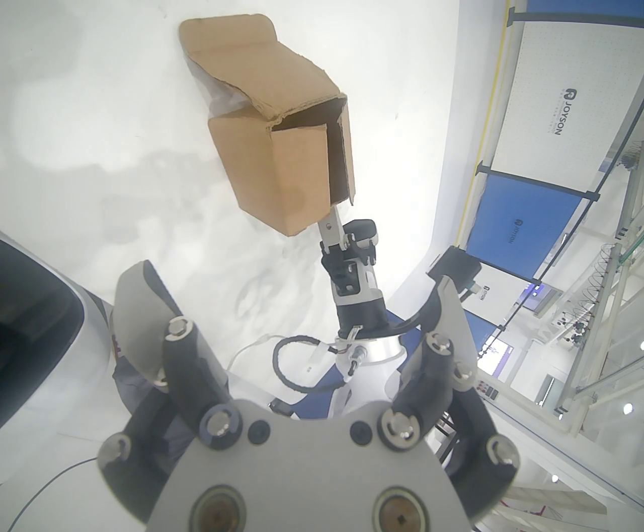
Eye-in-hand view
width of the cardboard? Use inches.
4.2
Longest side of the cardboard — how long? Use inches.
6.6
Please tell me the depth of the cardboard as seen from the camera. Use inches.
6.0
